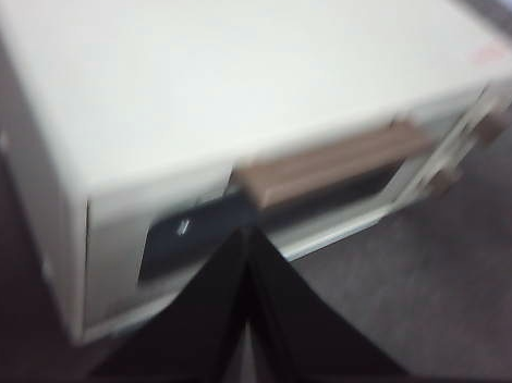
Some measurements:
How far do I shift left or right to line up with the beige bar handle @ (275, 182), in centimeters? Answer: right: 1.2 centimeters
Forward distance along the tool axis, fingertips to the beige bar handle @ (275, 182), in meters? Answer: 0.115 meters
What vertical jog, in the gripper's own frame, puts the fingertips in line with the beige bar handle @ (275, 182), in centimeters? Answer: down: 4.3 centimeters
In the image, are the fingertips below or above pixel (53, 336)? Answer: above
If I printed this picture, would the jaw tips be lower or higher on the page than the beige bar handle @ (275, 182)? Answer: lower
